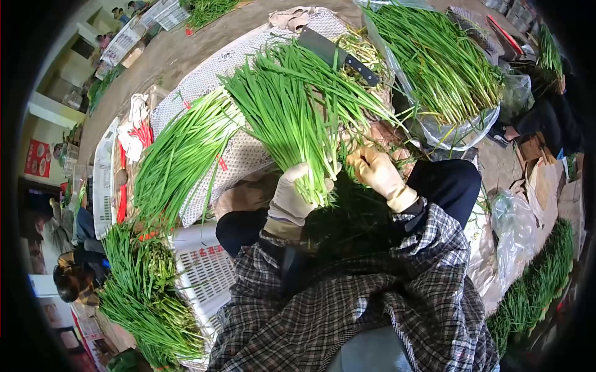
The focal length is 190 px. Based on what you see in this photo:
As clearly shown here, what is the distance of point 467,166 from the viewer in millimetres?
299

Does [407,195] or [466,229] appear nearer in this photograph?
[407,195]

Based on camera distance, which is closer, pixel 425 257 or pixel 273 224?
pixel 425 257

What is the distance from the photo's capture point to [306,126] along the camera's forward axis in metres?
0.366

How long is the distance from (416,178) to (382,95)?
24.4cm

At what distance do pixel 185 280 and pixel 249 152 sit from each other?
44.6 cm

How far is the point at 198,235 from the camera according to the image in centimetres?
58.7

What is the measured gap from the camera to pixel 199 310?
43.8 cm

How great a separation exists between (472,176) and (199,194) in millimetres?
639

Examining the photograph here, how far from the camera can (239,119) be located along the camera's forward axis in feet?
1.349

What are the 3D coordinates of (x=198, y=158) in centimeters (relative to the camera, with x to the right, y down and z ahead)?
(-27.1, -7.4, 41.8)

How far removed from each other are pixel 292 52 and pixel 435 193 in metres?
0.499

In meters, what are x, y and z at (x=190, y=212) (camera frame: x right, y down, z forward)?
(-0.333, 0.071, 0.470)

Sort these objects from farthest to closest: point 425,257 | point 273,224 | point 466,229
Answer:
point 466,229, point 273,224, point 425,257

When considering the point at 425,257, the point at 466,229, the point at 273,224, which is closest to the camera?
the point at 425,257

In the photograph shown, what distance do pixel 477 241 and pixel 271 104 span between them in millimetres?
1072

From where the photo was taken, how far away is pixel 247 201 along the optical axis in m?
0.817

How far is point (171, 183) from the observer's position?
0.416m

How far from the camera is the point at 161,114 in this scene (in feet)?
1.644

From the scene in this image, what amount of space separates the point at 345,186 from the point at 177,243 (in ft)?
1.905

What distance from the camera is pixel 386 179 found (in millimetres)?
314

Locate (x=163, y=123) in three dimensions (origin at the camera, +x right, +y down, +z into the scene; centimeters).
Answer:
(-49.7, -22.3, 49.4)
